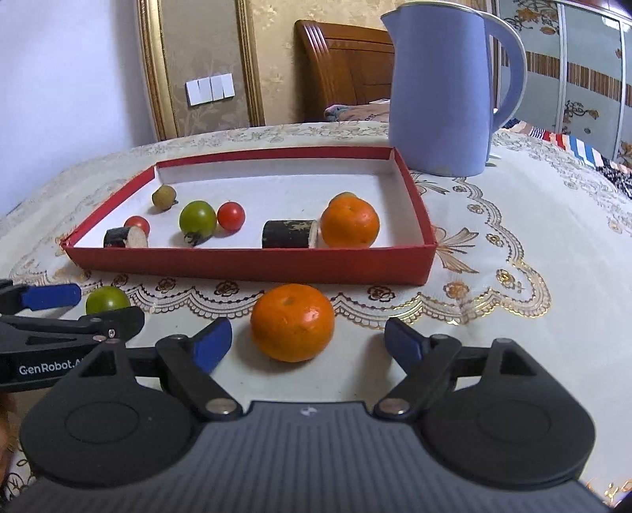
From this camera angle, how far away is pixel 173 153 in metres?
0.519

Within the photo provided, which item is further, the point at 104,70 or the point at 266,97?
the point at 266,97

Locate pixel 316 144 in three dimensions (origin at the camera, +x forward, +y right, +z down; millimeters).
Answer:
(462, 17, -173)

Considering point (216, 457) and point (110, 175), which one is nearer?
point (216, 457)

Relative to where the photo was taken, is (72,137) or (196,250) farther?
(72,137)

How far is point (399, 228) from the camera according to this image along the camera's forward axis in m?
0.243

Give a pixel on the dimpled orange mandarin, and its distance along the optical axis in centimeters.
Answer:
(292, 322), 13.8 centimeters

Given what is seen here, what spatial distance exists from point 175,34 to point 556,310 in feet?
3.697

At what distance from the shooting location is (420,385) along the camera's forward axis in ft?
0.211

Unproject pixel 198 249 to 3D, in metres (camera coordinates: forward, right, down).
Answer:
(0.187, -0.072, -0.001)

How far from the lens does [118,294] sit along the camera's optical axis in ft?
0.548

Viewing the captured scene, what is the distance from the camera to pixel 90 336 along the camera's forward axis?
112mm

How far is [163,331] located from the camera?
0.173 metres

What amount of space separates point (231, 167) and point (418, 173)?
0.237 meters

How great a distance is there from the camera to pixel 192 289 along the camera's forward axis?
20.4 centimetres

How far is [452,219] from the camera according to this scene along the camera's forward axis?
25.2 cm

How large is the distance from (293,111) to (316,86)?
15.1 cm

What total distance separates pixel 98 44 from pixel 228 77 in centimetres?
51.8
